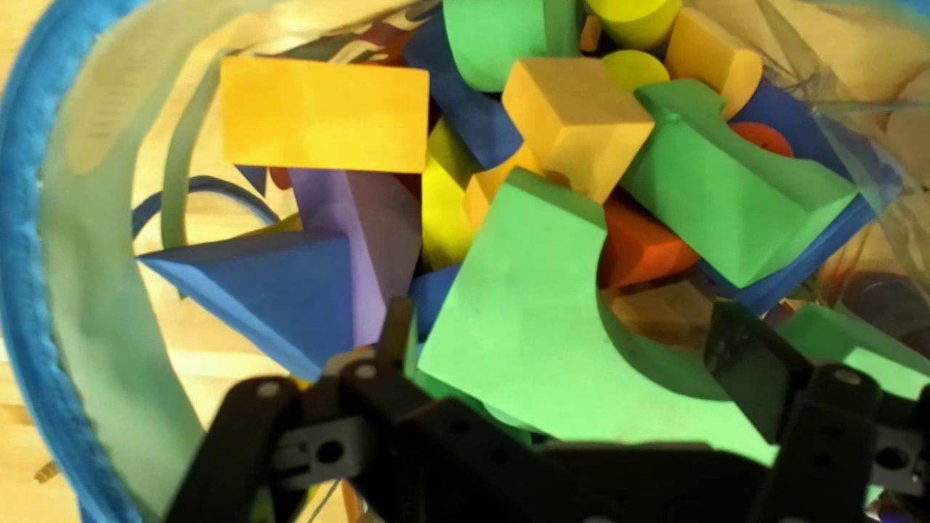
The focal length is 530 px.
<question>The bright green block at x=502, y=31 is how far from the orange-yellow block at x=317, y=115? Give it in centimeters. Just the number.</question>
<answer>7.8</answer>
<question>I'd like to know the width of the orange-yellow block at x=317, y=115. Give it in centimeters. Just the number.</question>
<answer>3.7</answer>
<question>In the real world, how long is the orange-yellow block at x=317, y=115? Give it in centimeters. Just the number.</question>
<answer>7.3</answer>
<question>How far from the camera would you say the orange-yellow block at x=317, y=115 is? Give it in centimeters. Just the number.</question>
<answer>19.4</answer>
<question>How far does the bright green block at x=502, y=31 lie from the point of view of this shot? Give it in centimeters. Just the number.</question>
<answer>20.7</answer>
